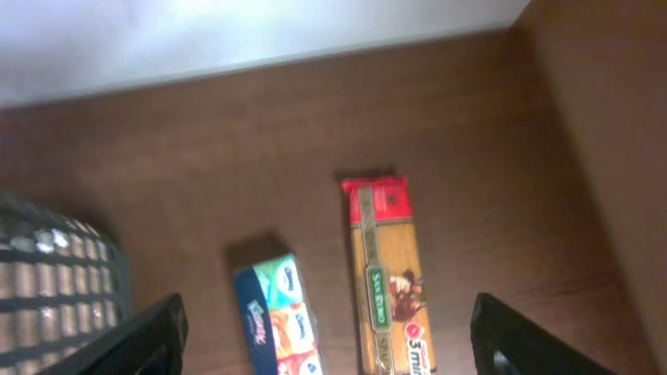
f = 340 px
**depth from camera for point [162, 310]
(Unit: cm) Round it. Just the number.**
8

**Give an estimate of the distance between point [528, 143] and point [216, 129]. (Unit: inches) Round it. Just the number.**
18

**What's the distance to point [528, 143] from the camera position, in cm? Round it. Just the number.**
50

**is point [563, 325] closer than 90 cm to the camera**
Yes.

